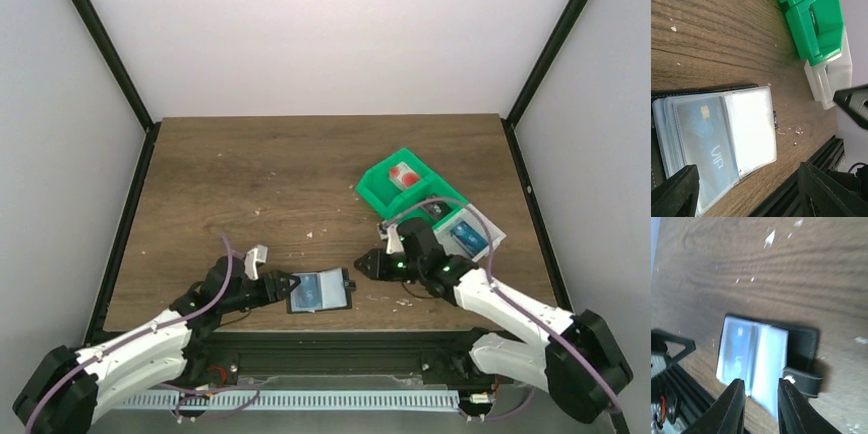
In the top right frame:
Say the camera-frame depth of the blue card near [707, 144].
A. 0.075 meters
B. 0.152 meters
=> B
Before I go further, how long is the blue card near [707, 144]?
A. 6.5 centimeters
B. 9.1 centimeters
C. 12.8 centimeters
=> B
